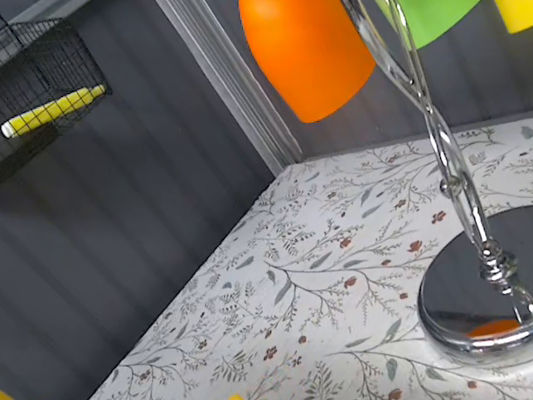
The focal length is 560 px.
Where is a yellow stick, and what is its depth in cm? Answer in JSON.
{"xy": [78, 100], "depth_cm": 60.9}
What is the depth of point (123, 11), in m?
0.800
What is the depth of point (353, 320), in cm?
52.2
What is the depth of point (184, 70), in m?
0.864
